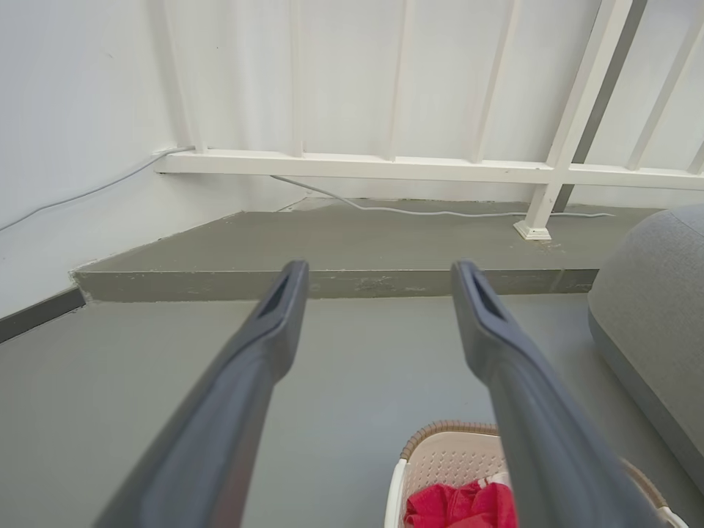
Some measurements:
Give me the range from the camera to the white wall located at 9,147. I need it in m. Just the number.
0.526

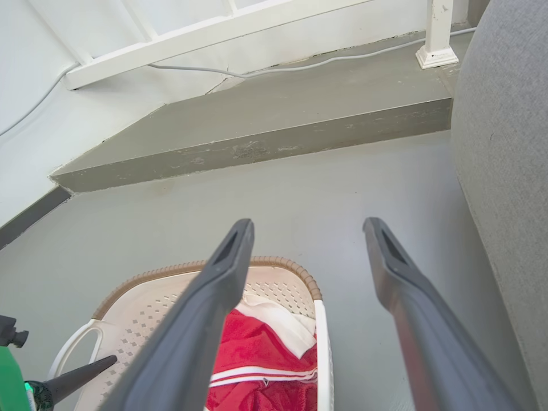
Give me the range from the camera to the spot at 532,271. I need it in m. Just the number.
0.185

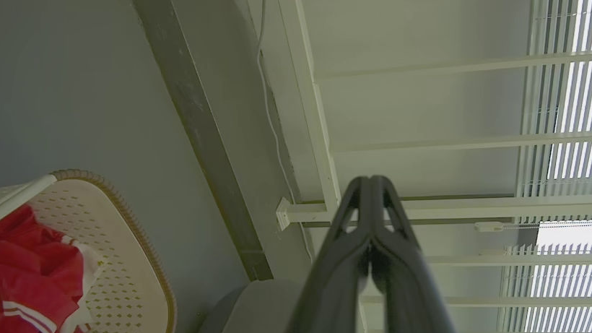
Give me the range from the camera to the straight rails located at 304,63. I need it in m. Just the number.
0.776

